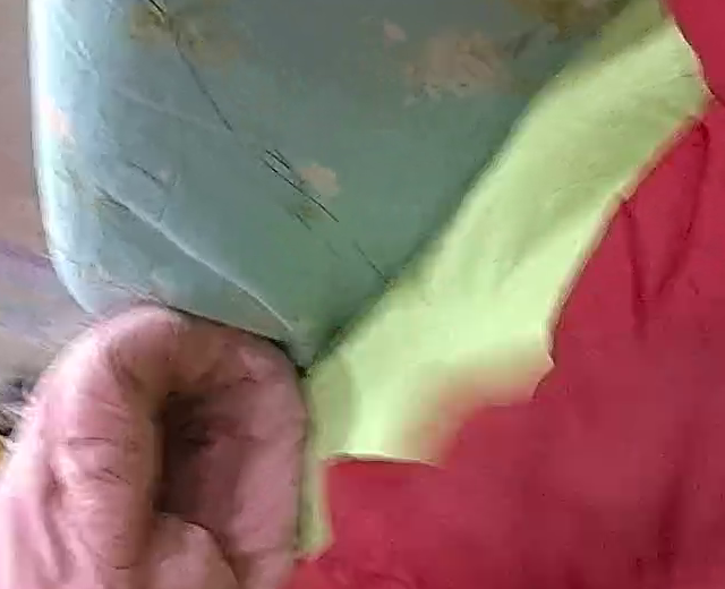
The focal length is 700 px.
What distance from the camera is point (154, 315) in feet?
2.21

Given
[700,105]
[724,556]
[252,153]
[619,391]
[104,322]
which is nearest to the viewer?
[724,556]

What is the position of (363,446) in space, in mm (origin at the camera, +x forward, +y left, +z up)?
(559, 0, -123)

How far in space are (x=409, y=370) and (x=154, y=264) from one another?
262mm

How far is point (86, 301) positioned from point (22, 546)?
0.27m

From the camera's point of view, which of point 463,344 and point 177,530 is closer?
point 463,344

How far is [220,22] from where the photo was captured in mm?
365

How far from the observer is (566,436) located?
0.24 metres

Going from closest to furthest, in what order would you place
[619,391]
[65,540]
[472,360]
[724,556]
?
[724,556], [619,391], [472,360], [65,540]

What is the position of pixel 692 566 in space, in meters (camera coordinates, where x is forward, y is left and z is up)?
(0.170, -0.094, -0.072)

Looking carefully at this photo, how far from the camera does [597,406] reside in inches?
9.27

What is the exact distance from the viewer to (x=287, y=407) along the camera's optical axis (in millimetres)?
723

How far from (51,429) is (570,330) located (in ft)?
1.92

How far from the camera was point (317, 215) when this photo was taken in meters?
0.50

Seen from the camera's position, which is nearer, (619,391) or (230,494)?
(619,391)

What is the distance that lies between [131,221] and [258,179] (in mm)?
143

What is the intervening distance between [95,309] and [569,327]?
0.59 m

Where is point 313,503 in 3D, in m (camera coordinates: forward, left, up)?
(0.656, 0.049, -0.201)

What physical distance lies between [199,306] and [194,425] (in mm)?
156

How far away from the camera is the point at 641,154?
11.96 inches

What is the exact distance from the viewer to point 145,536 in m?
0.65

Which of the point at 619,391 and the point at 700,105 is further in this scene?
the point at 700,105

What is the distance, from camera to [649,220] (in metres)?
0.25
